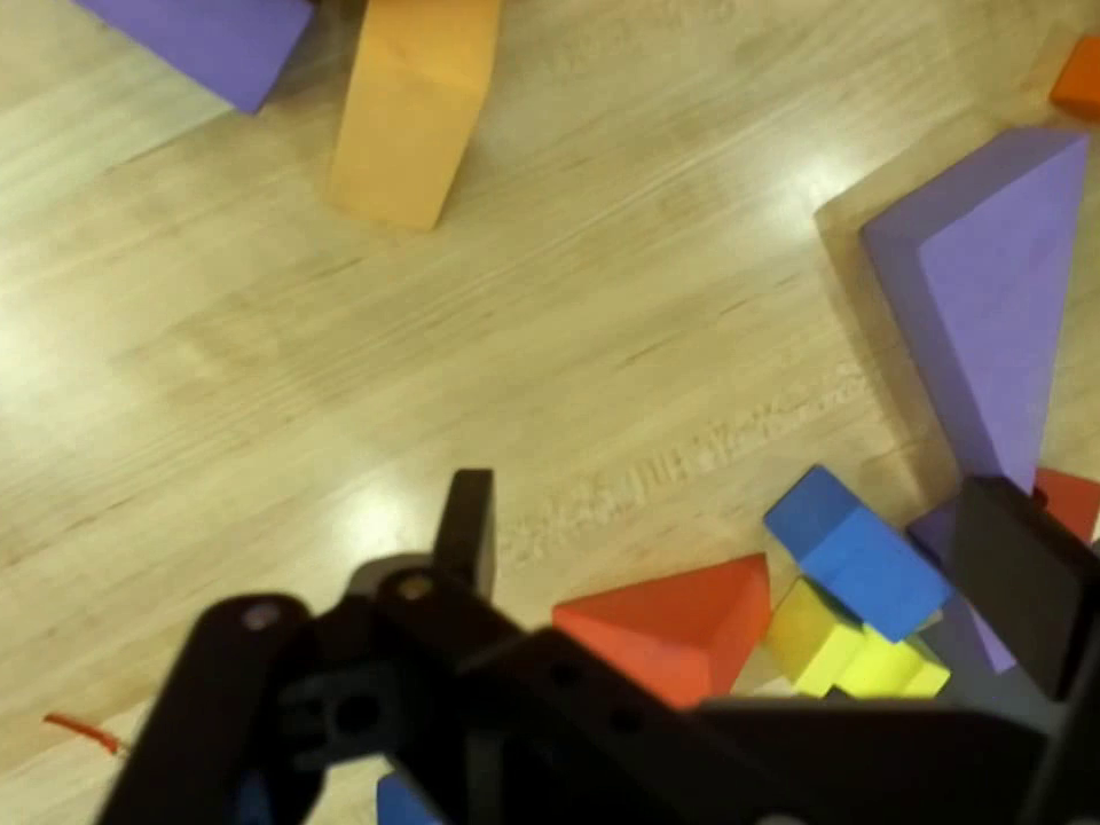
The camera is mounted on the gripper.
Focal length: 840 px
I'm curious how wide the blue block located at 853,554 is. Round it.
4 cm.
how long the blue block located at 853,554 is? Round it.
8 cm.
